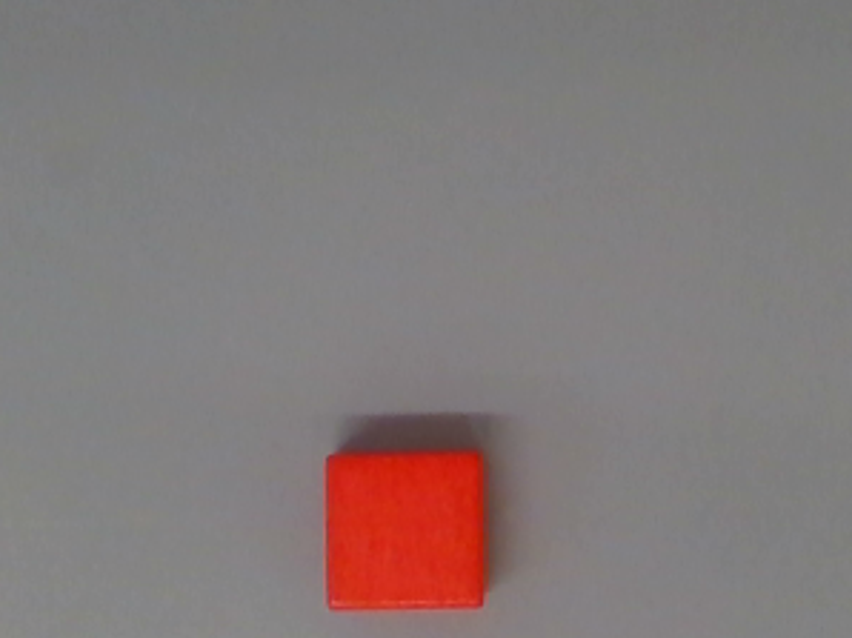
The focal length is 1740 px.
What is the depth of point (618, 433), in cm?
50.7
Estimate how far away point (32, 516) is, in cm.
51.2
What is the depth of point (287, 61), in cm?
51.2
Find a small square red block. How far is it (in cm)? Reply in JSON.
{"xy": [404, 513], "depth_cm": 48.8}
